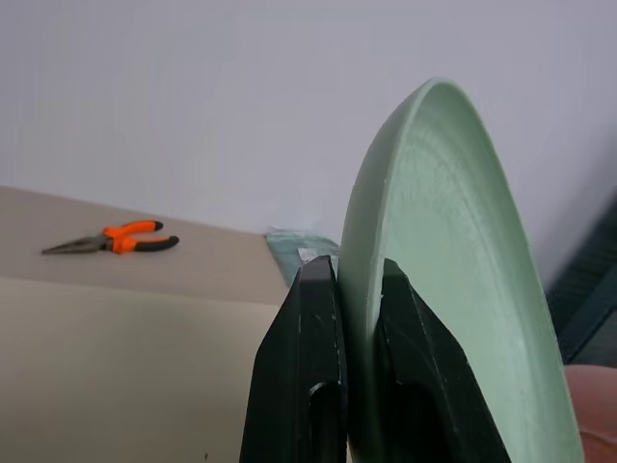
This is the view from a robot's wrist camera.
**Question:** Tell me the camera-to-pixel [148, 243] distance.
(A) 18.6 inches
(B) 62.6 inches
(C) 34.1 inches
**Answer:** A

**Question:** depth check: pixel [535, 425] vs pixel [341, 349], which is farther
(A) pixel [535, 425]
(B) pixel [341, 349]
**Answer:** A

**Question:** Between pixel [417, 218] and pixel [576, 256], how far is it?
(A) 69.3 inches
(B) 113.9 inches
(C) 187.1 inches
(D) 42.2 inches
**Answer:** D

